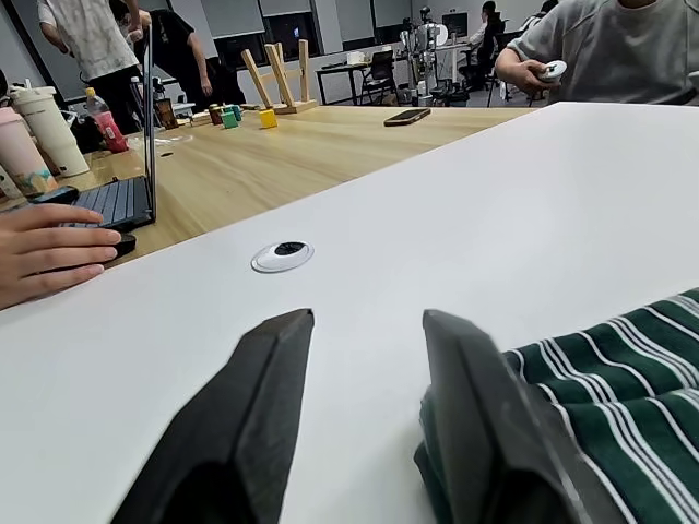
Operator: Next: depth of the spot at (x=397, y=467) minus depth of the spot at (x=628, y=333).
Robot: approximately -21 mm
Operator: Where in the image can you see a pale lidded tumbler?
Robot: (x=49, y=126)
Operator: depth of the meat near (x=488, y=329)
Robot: not found
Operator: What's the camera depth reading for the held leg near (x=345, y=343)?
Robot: not in view
